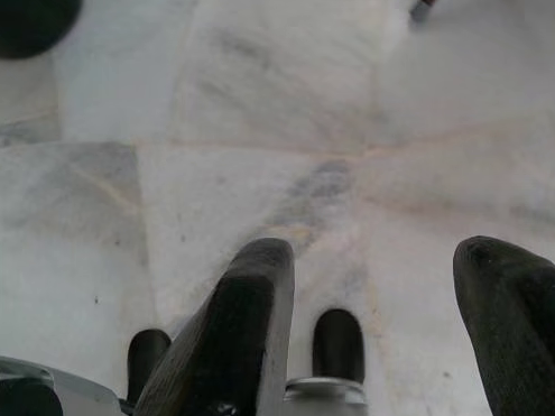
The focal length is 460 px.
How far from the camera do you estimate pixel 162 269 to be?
0.67 meters

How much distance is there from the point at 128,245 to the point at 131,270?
0.04m

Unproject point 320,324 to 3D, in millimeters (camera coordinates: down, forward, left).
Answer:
(164, 625, -58)

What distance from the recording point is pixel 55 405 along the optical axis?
339mm

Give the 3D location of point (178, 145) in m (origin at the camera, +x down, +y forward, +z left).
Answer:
(-0.098, 0.700, 0.154)

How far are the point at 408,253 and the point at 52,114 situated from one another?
616 millimetres

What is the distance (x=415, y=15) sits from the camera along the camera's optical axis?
25.80 inches

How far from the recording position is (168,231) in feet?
2.23

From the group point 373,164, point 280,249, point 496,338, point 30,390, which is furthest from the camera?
point 373,164

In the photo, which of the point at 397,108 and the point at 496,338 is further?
the point at 397,108

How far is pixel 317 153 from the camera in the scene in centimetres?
66.8

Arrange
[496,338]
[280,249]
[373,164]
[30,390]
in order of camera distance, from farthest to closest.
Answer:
[373,164]
[30,390]
[280,249]
[496,338]

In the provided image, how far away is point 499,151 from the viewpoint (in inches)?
24.38

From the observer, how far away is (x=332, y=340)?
0.60 m

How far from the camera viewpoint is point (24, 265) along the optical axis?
71.1 centimetres

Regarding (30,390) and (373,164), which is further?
(373,164)

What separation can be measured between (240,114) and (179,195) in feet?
0.51

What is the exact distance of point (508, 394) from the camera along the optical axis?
7.2 centimetres

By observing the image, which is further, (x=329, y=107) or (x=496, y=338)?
(x=329, y=107)

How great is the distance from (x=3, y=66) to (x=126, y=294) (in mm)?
483

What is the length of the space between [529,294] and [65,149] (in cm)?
77.8

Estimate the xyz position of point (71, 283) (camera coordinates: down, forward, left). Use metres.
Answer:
(0.114, 0.693, 0.316)

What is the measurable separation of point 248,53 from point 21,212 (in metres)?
0.44
